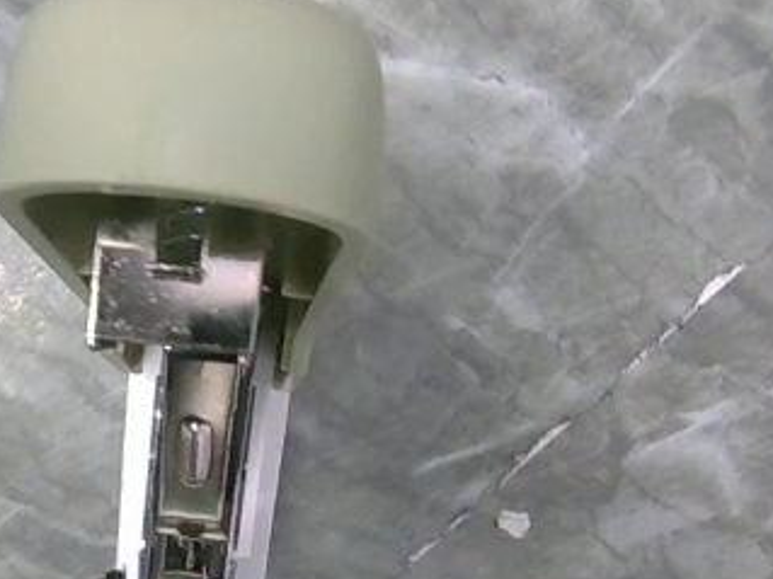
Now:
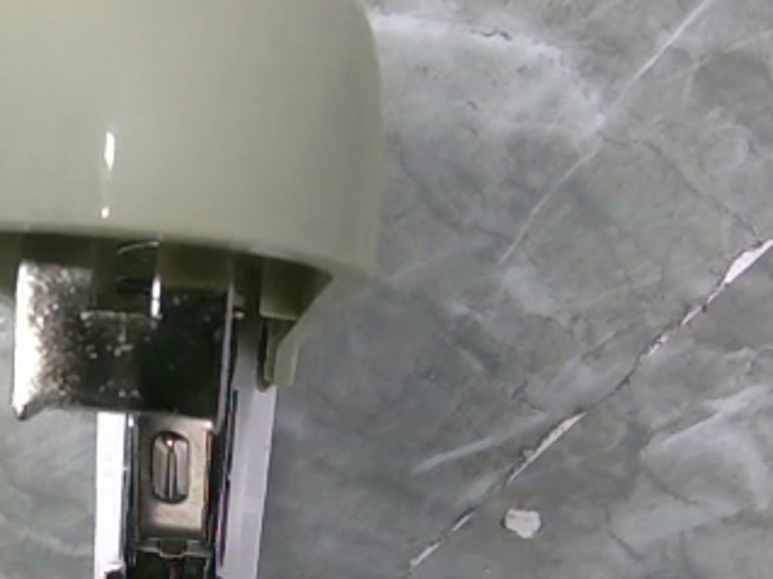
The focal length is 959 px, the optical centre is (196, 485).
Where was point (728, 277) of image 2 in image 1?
[701, 299]
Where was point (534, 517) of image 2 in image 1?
[524, 518]
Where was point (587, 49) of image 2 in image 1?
[573, 93]
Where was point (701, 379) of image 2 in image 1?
[678, 392]
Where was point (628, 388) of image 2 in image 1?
[611, 399]
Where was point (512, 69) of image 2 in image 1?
[505, 108]
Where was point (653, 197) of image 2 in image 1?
[632, 225]
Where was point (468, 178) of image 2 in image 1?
[466, 205]
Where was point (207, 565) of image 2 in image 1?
[222, 548]
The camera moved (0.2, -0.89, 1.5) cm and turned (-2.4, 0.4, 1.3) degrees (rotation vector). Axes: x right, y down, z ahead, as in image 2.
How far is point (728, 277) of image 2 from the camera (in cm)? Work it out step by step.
In image 1: (701, 299)
Lens distortion: small
Without the rotation = (701, 299) rotated by (2.4, -0.4, -1.3) degrees = (692, 246)
Shift in x = 692 - 728 = -36 px
Pixels from centre = 692 - 196 = 496 px
Depth = (focal length · move right - pixels from centre · move ahead) / shift = (959 · 0.2 - 496 · 1.5) / (-36) = (191.8 - 744) / (-36) = -552.2 / (-36) = 15.3 cm
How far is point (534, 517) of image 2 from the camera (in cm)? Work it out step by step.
In image 1: (524, 518)
Lens distortion: small
Without the rotation = (524, 518) rotated by (2.4, -0.4, -1.3) degrees = (517, 470)
Shift in y = 470 - 517 = -47 px
Pixels from centre = 470 - 485 = -15 px
Depth = (focal length · move down - pixels from centre · move ahead) / shift = (959 · (-0.89) - (-15) · 1.5) / (-47) = (-853.51 - (-22.5)) / (-47) = -831.01 / (-47) = 17.7 cm
